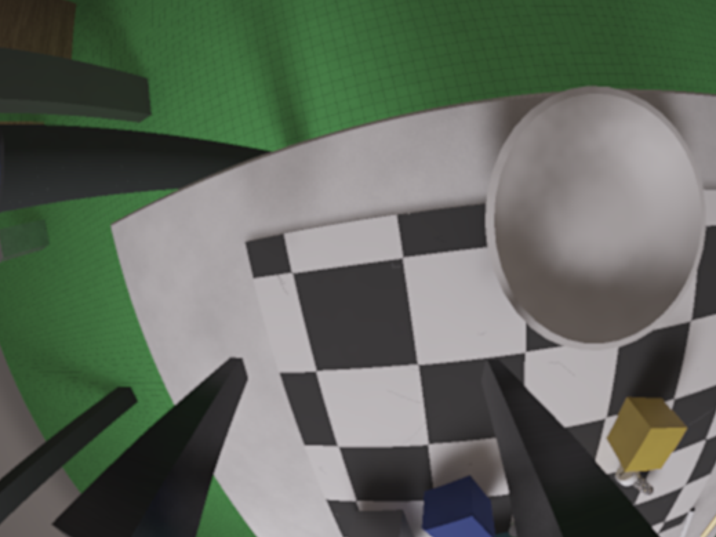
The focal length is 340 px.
- What do the fingertips have to move, sideways, up/down and forward/back, to reach the cube at (644, 434)?
- Right 140 mm; down 38 mm; back 18 mm
- Hey, is the block at (458, 514) within 50 mm of your fingertips right now?
- No
- How far must you still advance to be level with the bowl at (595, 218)?
- Roughly 29 mm
- Estimate how much forward motion is left before the fingertips draw level with the spot at pixel (610, 106).
- Roughly 24 mm
- What's the distance between the gripper's fingertips and the bolt?
- Roughly 187 mm
- What's the horizontal offset of the spot at pixel (558, 279) from the tool tip in this view?
- Right 83 mm
- How far is the spot at pixel (490, 130) beyond where the jaws currently end, along the gripper axis?
- Roughly 47 mm
